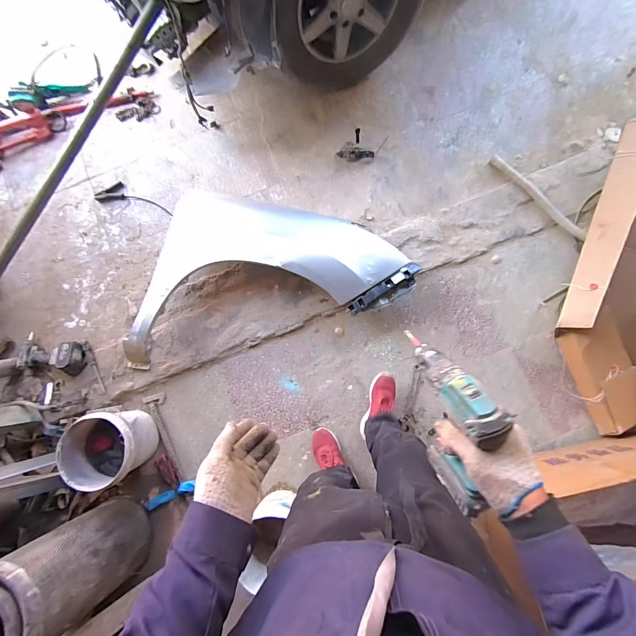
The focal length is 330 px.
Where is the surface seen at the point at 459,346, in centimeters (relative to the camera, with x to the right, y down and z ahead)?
(59.5, 12.1, 137.1)

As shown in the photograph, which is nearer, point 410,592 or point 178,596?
point 410,592

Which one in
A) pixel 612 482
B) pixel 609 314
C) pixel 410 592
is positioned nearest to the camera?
pixel 410 592

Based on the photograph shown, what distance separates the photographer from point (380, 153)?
59.77 inches

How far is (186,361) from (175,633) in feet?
3.900

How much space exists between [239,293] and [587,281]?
1369 millimetres

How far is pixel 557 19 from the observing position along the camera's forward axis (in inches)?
62.75

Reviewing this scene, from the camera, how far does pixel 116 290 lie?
1.523m

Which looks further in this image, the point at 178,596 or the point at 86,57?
the point at 86,57

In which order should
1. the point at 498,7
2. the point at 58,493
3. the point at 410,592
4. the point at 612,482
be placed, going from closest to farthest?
the point at 410,592
the point at 612,482
the point at 58,493
the point at 498,7

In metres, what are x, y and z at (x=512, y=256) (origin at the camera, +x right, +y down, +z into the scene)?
(0.856, -0.269, 1.434)

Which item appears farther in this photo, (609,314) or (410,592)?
(609,314)

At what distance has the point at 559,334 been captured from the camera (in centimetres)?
132.3

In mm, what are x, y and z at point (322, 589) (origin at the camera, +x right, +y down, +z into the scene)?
(5, 283, 340)

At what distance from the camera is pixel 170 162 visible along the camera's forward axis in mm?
1600

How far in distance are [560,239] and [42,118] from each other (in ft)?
8.256

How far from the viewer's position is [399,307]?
1.407 meters

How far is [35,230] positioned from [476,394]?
1953mm

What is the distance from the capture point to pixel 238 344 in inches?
57.00

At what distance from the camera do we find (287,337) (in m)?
1.439

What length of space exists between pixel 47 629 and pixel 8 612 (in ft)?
0.383

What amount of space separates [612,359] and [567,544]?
4.019ft

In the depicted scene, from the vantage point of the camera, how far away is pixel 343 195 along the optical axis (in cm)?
151.1
